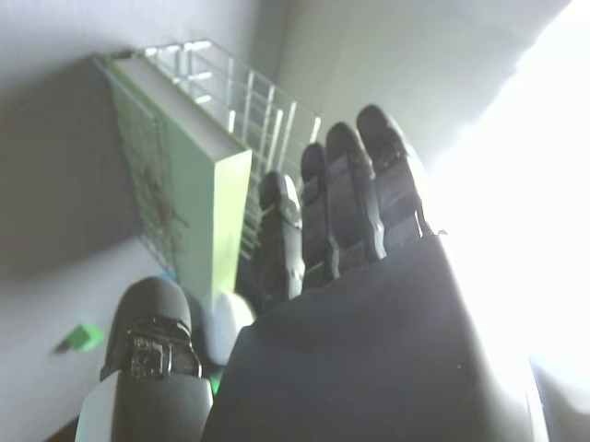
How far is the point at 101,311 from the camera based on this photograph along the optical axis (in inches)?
17.06

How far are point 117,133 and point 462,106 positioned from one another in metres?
0.373

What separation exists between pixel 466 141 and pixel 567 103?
10.2 centimetres

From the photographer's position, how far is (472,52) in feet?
1.066

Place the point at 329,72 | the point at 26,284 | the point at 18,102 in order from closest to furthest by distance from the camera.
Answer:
1. the point at 18,102
2. the point at 26,284
3. the point at 329,72

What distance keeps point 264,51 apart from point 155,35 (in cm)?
15.8

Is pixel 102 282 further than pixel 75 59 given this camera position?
Yes

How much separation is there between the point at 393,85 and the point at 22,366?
1.970 feet

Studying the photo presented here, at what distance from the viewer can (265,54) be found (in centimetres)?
38.5

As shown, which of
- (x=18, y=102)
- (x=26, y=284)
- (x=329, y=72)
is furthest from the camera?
(x=329, y=72)

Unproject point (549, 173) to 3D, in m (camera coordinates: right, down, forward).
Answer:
(0.277, -0.065, 0.345)

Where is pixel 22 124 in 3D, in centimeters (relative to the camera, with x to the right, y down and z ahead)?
(-21.4, -7.8, 21.5)

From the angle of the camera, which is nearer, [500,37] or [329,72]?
[500,37]

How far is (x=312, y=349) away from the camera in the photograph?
0.244 feet

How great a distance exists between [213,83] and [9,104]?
0.182 metres

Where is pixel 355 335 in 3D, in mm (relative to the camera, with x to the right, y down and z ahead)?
(10, 25, 69)

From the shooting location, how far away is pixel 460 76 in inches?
13.42

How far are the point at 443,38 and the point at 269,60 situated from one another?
21.6cm

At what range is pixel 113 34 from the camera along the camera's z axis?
22.7 centimetres

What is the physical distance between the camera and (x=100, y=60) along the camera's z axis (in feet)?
0.756

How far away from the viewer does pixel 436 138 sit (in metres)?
0.386

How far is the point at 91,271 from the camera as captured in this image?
36.4cm
